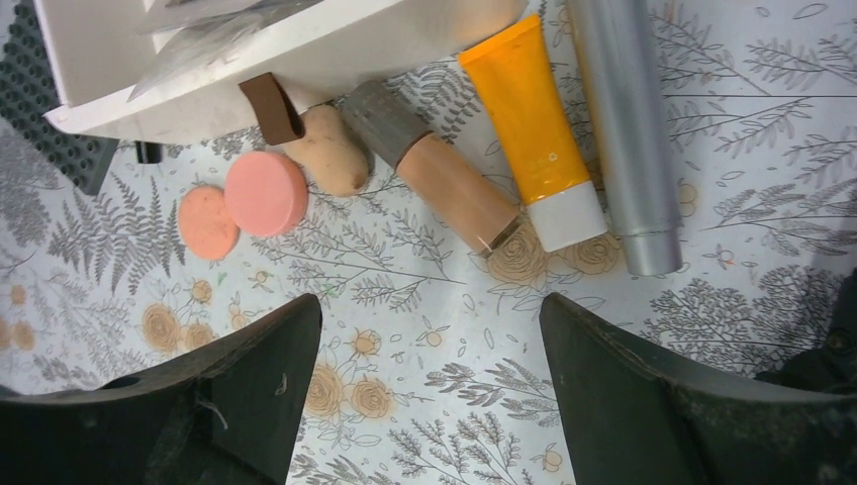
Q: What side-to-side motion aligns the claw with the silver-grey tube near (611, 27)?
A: Right: 8.0 cm.
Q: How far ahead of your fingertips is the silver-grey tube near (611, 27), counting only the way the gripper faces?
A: 11.6 cm.
